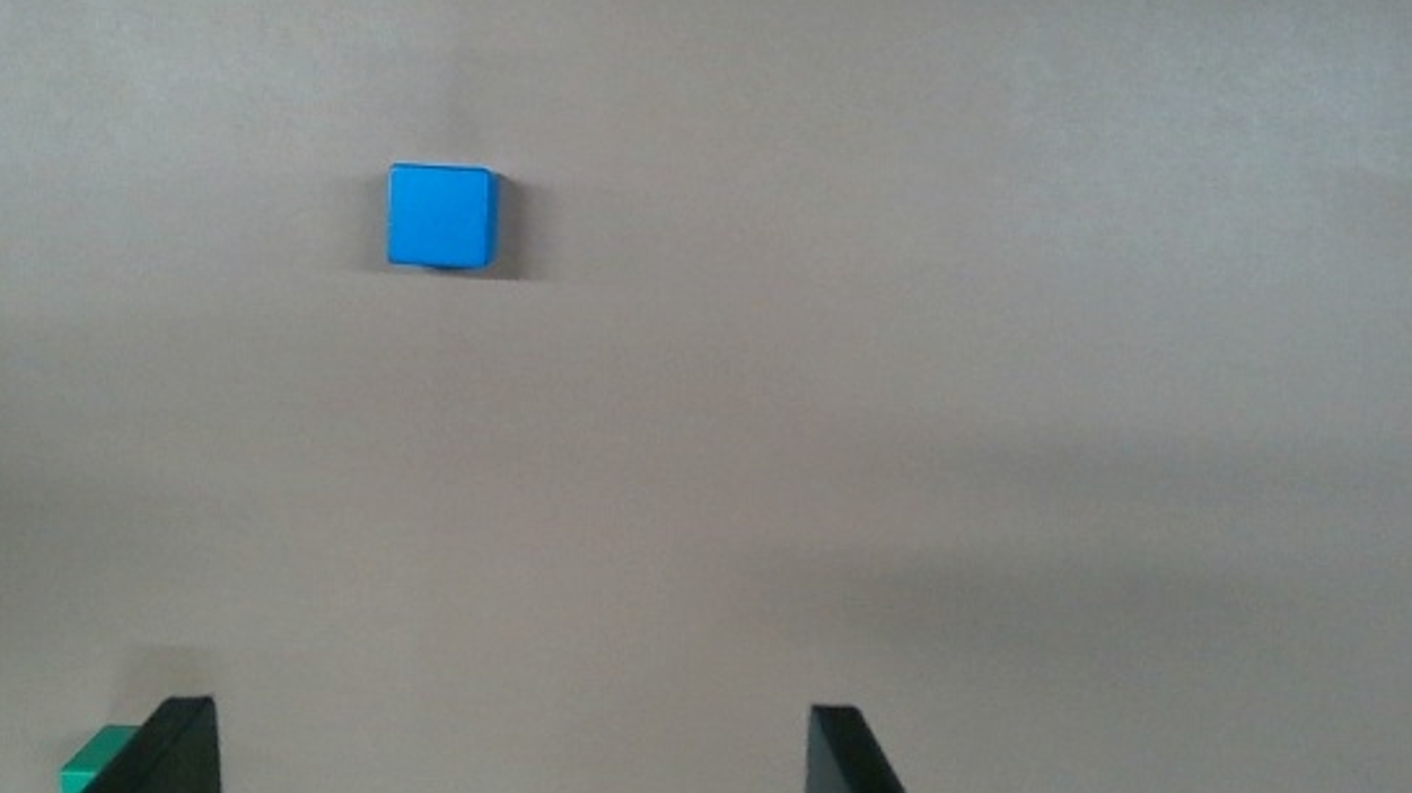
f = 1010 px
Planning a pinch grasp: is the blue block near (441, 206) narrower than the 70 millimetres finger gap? Yes
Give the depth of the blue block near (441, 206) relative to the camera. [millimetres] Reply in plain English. The depth of the blue block near (441, 206) is 489 millimetres.
